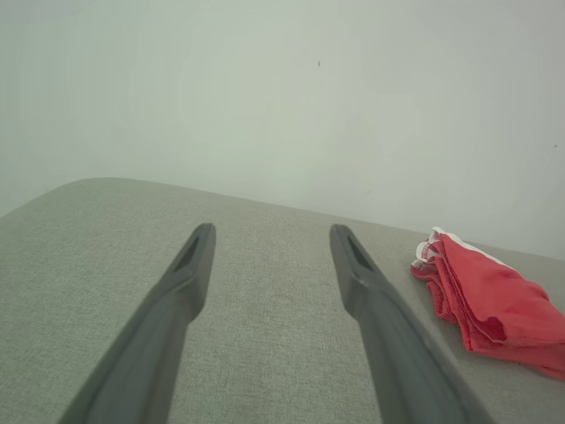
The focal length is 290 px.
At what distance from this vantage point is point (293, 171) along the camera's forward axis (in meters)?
0.661

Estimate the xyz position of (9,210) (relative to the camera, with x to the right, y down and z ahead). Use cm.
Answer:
(-71.7, -0.3, 68.9)

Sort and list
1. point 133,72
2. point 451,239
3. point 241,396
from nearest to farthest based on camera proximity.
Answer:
point 241,396 → point 451,239 → point 133,72

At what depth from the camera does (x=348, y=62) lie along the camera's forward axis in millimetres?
567

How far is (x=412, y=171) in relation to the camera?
2.196ft

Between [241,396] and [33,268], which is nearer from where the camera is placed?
[241,396]

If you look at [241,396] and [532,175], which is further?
[532,175]

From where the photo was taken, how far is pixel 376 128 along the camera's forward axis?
0.625 m

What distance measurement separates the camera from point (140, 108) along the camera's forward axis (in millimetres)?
593

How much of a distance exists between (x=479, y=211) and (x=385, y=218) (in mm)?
227

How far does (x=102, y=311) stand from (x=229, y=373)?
0.119m

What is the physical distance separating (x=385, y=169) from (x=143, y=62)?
1.862ft

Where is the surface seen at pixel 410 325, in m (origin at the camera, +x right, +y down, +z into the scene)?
(0.029, 0.026, 0.068)

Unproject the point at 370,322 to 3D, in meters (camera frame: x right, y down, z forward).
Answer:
(0.022, 0.028, 0.075)

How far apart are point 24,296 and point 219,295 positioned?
0.170m

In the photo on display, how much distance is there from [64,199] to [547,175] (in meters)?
0.978

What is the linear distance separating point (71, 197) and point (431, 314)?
48.8 cm

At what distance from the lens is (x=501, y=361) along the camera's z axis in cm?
27.6

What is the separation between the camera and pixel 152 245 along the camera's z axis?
1.047ft

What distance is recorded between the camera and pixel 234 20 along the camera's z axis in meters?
0.529

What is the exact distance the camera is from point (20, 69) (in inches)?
21.68

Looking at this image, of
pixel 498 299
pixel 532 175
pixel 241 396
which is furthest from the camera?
pixel 532 175
